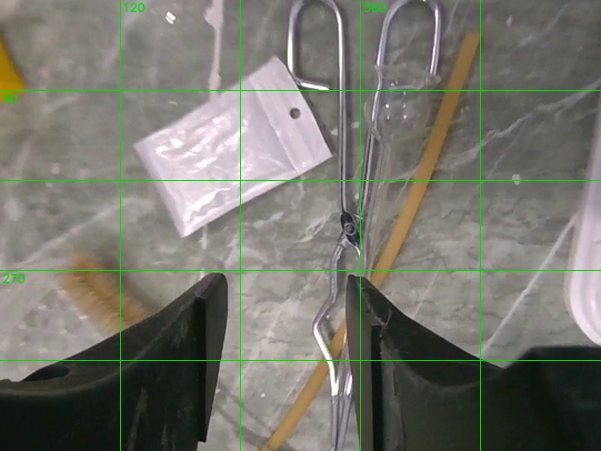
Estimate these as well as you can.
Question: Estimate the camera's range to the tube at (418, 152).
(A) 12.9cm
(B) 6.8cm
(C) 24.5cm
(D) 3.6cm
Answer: C

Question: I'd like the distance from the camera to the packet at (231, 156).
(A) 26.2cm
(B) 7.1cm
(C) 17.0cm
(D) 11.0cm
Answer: A

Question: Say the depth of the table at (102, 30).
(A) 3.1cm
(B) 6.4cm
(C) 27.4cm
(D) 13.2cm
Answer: C

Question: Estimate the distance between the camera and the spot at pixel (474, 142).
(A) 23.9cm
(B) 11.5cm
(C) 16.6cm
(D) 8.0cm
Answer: A

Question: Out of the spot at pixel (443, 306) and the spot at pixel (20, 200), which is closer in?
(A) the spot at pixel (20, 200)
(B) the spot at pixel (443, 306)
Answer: B

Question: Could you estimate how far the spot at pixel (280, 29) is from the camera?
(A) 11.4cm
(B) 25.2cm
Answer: B

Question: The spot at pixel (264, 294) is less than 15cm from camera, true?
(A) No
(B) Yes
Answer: A

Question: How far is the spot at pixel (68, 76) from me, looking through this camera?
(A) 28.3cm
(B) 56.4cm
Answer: A

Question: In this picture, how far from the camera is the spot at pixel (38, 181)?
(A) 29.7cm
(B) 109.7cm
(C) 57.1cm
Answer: A

